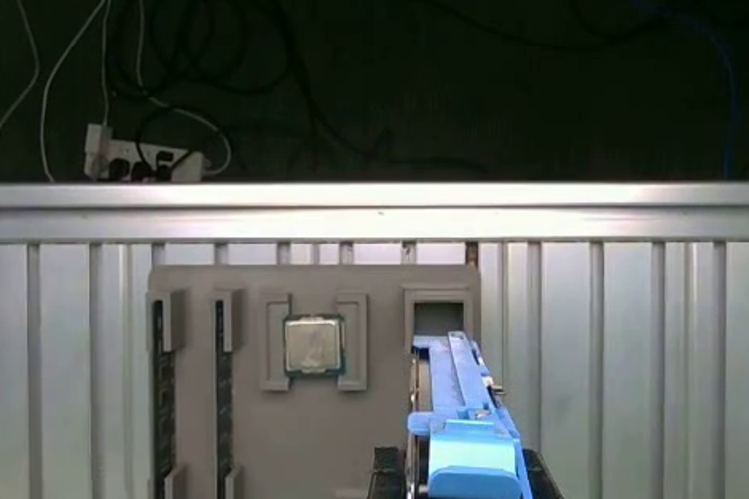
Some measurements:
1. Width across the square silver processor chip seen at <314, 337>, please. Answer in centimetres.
3
